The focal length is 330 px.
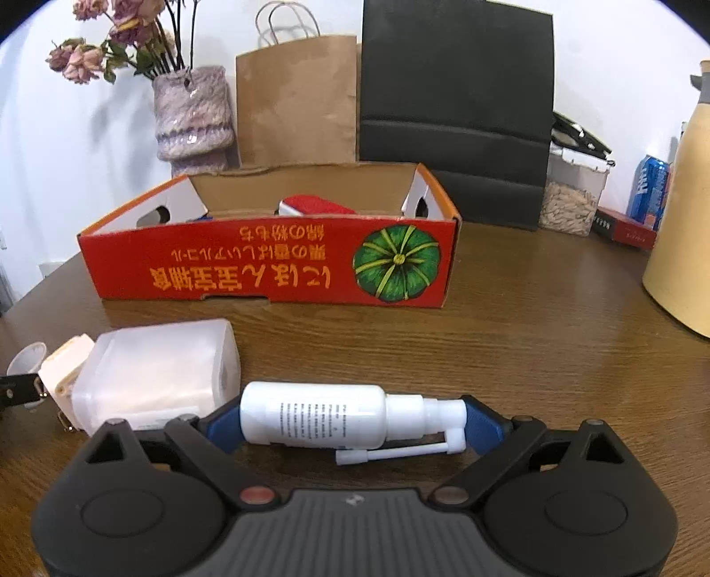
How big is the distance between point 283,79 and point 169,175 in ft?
1.083

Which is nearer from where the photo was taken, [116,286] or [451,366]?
[451,366]

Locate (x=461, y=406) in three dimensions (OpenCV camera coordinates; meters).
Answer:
(0.042, 0.035, 0.126)

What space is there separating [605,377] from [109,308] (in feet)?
1.350

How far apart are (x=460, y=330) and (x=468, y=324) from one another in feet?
0.036

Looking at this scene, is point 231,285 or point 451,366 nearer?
point 451,366

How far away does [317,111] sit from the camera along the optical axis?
39.5cm

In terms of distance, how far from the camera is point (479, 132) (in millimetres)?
346

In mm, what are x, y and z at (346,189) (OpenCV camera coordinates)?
(-12, -170, 403)

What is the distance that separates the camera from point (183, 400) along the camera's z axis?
4.74 inches

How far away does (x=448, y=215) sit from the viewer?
21.2 cm

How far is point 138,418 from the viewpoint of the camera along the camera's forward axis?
112mm

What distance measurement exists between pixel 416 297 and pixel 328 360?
82 mm

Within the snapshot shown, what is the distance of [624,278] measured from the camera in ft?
0.982

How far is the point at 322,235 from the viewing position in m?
0.209

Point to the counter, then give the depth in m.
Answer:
[533, 337], 0.214 m

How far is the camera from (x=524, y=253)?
33.3 cm

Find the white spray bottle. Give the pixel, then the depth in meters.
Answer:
(313, 420), 0.115 meters

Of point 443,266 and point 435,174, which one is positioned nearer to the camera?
point 443,266
